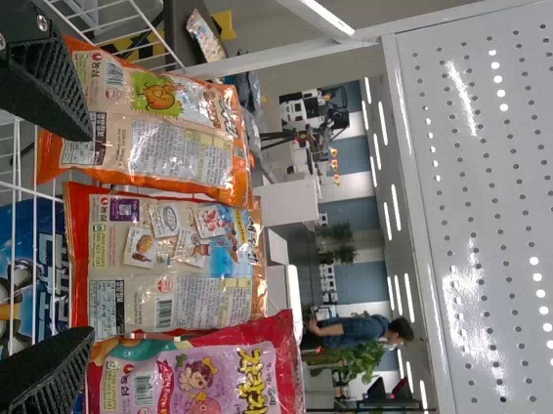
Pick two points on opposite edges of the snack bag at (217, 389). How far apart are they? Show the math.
Actual span ~ 20.8 cm
Opposite edges: (88, 389), (302, 389)
Apparent span = 302 - 88 = 214 px
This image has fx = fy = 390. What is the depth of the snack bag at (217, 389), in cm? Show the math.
Distance from the camera = focal length * actual span / apparent span = 390 * 20.8 / 214 = 37.9 cm
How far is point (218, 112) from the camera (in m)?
0.445
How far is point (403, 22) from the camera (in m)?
0.434
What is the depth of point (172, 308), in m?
0.397
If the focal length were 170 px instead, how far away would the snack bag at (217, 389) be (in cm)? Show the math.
Distance from the camera = focal length * actual span / apparent span = 170 * 20.8 / 214 = 16.5 cm
